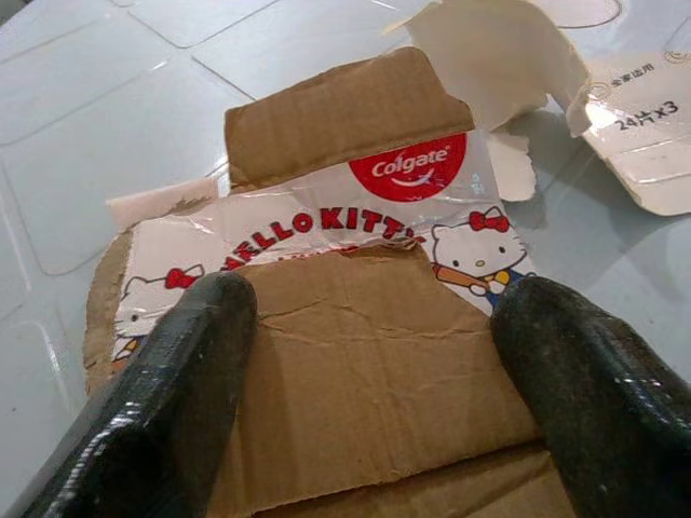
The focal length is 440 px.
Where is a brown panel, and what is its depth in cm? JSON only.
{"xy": [367, 367], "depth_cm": 9.7}
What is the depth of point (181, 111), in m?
0.204
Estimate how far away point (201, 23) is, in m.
0.271
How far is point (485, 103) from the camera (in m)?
0.154
